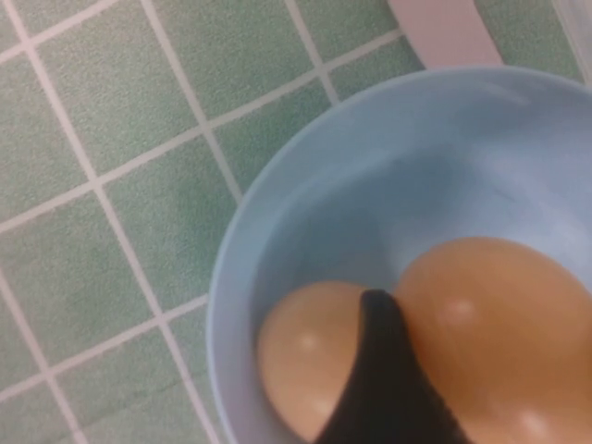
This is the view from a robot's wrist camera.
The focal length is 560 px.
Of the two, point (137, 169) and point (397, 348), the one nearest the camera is point (397, 348).
